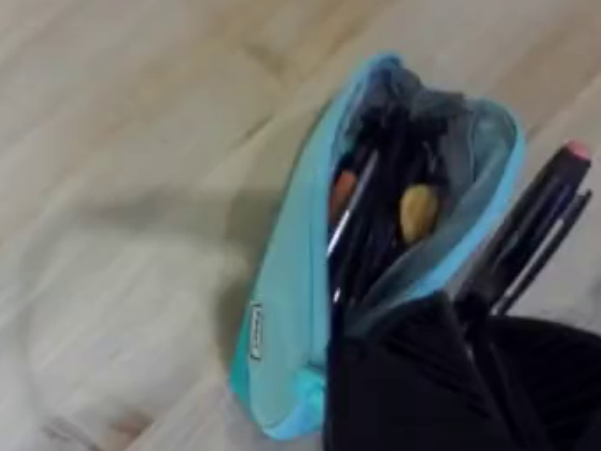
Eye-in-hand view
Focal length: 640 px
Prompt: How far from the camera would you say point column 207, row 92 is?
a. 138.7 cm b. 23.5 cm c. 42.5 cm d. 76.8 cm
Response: c. 42.5 cm

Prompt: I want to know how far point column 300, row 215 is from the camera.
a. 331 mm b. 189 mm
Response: a. 331 mm

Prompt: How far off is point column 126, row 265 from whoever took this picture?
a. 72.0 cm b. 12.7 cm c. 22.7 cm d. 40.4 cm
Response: d. 40.4 cm

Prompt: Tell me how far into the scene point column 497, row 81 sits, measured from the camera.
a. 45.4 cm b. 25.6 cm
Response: a. 45.4 cm

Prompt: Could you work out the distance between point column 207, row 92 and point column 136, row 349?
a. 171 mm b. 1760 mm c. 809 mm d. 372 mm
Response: a. 171 mm

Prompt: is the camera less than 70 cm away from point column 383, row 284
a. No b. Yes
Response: b. Yes

